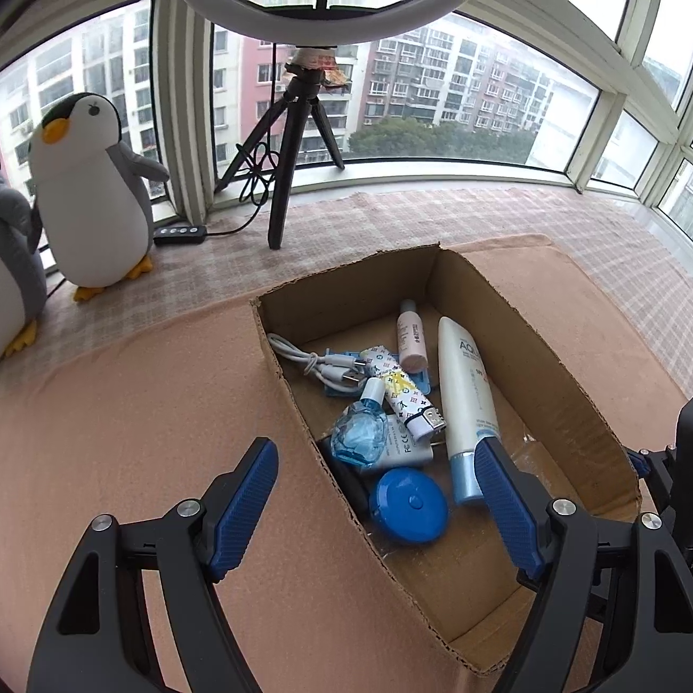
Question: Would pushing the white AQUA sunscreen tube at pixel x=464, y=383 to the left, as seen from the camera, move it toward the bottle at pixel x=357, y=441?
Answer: Yes.

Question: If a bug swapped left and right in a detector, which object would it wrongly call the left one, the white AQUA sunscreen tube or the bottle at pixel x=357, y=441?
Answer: The white AQUA sunscreen tube.

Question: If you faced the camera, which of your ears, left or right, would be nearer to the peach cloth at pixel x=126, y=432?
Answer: Right.

